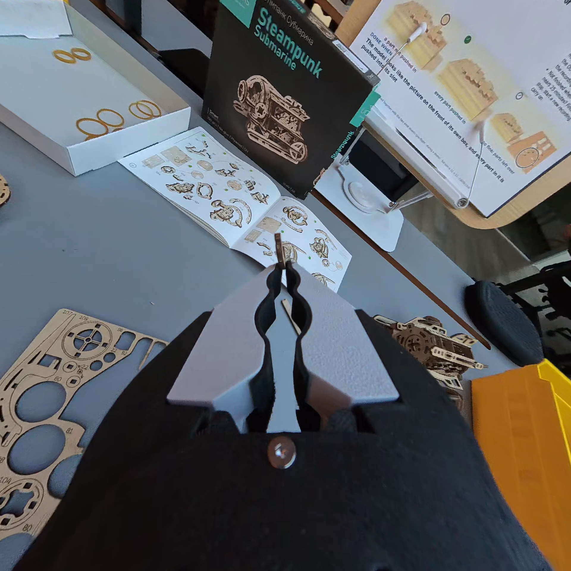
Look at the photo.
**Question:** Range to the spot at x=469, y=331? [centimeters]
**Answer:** Approx. 46.4 cm.

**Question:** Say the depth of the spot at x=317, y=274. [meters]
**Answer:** Approx. 0.331 m.

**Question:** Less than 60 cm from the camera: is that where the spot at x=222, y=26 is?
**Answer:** Yes.

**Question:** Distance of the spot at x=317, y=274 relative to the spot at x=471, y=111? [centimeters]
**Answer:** Approx. 27.1 cm.

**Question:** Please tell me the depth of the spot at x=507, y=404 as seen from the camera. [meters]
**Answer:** Approx. 0.326 m.

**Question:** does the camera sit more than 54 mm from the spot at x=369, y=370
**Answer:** Yes.

